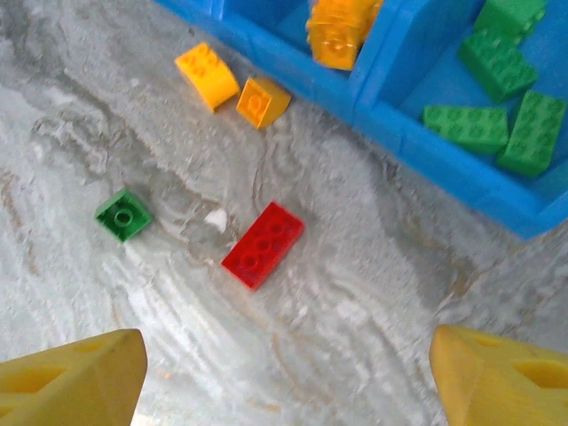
Determine whether the green lego located at x=122, y=215 must be displaced right or left in the image frame to align with the gripper.
Answer:
Right
Against the small green brick located at x=516, y=18, is the red lego located at x=272, y=234 down or up in the picture?
Answer:
Down
Which direction, right or left, would a robot push the red lego located at x=272, y=234 to get it to the green lego located at x=122, y=215?
Answer:
Left
